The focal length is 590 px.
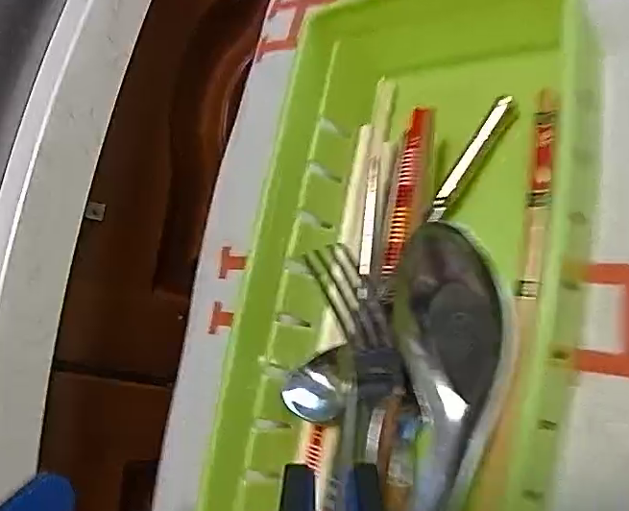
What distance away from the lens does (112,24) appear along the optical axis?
12.68 inches

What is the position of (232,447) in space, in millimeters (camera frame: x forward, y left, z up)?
(210, 31, -71)

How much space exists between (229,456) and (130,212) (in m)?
0.193

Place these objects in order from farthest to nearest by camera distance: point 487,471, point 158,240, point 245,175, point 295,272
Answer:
1. point 158,240
2. point 245,175
3. point 295,272
4. point 487,471

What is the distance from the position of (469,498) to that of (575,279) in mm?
78

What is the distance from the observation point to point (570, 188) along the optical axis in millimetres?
153

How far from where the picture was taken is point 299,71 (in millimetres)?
233

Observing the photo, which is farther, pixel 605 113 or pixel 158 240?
pixel 158 240

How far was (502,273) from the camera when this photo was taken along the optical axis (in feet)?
0.638

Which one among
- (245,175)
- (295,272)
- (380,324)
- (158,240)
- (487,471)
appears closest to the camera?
(487,471)

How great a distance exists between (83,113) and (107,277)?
9.9 centimetres

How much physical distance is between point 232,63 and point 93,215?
16.2cm

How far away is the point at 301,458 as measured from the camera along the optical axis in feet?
0.741

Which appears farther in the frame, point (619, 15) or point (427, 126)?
point (427, 126)

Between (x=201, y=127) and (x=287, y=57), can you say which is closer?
(x=287, y=57)

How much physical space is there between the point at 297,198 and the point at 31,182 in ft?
0.516

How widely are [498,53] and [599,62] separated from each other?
0.145ft

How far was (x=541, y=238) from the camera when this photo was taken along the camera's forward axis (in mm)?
187

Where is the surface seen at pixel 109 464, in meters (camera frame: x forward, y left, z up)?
(0.337, 0.130, -0.128)

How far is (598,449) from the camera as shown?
156mm

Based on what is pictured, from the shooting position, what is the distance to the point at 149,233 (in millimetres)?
364

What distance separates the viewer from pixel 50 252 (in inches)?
11.68

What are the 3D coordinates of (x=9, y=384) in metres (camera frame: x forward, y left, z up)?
(0.277, 0.163, -0.064)
